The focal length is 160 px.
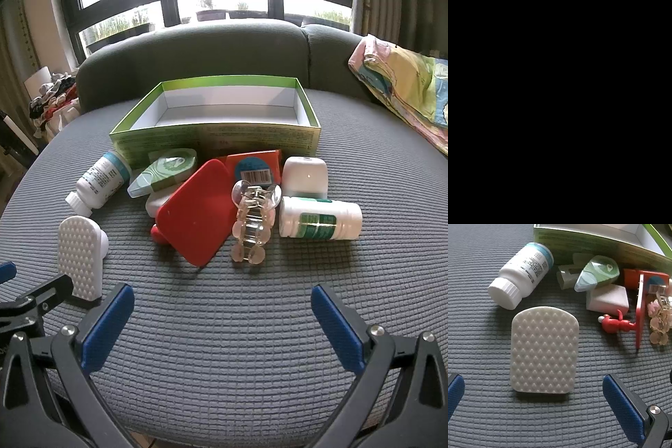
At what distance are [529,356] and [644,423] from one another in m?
0.116

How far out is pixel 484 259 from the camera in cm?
24.1

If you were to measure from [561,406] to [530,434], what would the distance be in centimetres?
4.5

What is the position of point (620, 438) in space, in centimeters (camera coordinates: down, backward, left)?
(11.9, -15.6, -7.5)

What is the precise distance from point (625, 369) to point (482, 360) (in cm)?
17.3

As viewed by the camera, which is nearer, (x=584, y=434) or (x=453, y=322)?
(x=584, y=434)

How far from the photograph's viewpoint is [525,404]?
0.159 meters

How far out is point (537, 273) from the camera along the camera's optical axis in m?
0.198

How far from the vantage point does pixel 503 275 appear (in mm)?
182

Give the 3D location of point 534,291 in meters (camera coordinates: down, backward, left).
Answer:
(-0.063, -0.226, 0.036)

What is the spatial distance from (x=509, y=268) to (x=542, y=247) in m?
0.060

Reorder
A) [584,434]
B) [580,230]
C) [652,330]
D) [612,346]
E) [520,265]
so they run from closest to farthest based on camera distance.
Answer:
[584,434]
[520,265]
[612,346]
[652,330]
[580,230]

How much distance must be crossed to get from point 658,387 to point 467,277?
329mm

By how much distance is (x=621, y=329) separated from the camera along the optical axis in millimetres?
200

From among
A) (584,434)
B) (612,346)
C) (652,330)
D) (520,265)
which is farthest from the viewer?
(652,330)

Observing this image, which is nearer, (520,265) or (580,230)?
(520,265)

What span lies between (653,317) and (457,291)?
298mm

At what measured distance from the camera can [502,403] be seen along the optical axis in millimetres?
155

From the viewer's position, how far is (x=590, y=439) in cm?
15.2

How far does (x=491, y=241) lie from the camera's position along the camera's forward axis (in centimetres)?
26.5

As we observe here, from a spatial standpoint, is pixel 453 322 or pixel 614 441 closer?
pixel 614 441

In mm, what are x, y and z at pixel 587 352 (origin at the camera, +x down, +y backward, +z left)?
(20, -198, -33)

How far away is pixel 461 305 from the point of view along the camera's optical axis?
0.643 ft
